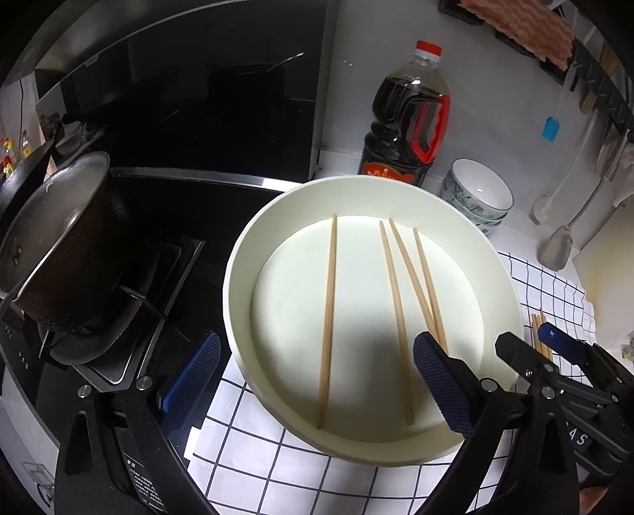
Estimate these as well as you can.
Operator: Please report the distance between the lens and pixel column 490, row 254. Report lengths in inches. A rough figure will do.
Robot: 9 inches
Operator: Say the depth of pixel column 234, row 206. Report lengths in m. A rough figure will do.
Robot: 0.34 meters
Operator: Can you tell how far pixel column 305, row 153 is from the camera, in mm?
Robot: 320 millimeters
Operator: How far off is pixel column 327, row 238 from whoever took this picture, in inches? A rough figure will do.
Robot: 11 inches
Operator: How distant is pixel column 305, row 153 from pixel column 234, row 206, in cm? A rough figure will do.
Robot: 13 centimeters
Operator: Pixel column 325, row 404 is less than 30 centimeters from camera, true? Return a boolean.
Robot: true
